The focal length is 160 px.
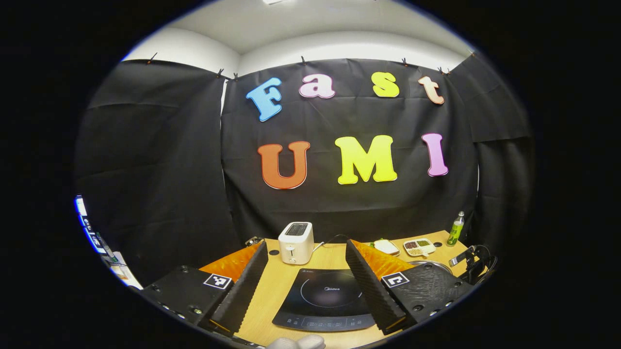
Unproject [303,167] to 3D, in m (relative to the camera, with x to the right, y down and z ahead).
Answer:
(-0.028, -0.056, 0.842)

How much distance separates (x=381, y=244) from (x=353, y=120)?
74.6 centimetres

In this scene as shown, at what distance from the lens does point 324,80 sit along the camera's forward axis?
0.773 m

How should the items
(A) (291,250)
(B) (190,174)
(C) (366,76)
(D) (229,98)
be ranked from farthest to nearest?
(D) (229,98)
(C) (366,76)
(B) (190,174)
(A) (291,250)

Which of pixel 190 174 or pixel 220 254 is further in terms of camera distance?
pixel 220 254

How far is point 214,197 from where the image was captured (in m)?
0.776

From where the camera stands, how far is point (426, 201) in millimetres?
725

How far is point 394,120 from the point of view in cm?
74.4

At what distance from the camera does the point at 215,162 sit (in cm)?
79.1

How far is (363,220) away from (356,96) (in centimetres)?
81.2

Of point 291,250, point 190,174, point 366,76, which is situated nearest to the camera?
point 291,250

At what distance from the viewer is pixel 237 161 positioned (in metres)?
0.864

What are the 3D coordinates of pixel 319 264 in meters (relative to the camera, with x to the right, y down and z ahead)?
(0.047, 0.434, 0.569)

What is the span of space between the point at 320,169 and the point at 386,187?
38.5 centimetres

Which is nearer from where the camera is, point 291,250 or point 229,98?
point 291,250

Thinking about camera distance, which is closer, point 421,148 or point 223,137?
point 421,148

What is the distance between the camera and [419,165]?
0.725 metres

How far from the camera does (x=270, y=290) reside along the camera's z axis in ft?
1.303

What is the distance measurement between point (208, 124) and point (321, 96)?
2.281 ft

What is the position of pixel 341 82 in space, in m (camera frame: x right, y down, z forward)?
(0.198, -0.644, 0.759)

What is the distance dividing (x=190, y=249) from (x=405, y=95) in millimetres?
1646

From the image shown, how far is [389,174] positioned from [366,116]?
396mm

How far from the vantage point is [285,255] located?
0.561 m
